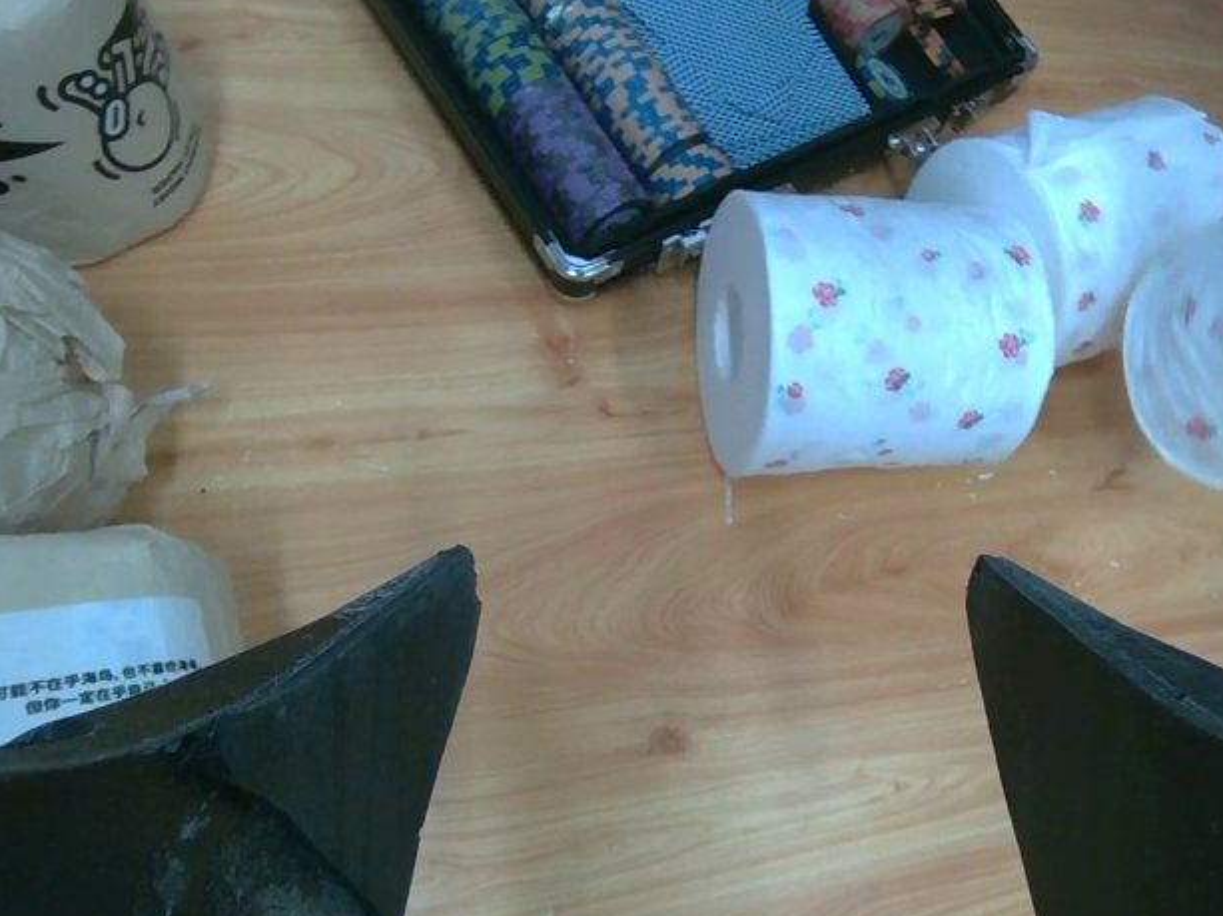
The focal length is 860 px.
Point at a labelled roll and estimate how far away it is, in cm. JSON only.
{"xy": [1116, 178], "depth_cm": 35.3}
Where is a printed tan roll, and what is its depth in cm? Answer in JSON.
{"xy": [40, 134], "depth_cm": 27.3}
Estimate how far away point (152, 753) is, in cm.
6.4
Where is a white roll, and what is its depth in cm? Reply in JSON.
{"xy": [874, 334], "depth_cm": 30.6}
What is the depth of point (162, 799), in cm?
6.4
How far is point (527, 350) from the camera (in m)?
0.38
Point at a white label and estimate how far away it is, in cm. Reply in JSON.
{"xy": [28, 667], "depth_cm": 20.6}
